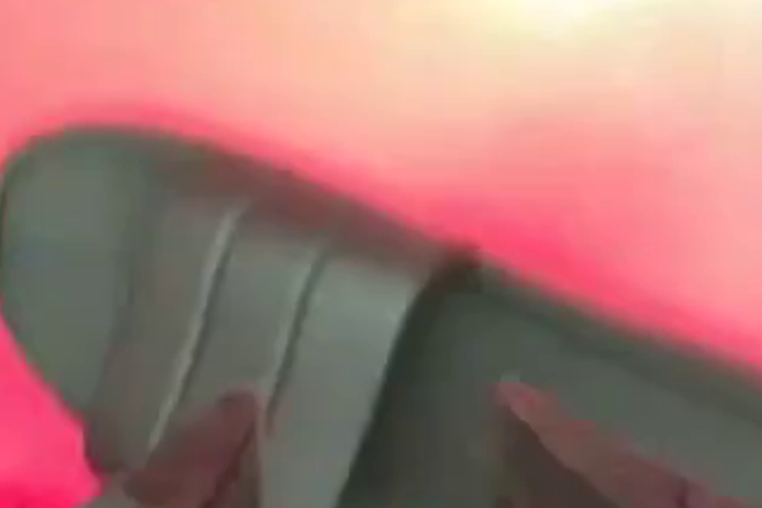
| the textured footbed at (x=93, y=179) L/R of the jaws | left |
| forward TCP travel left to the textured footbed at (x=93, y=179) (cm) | 13 |
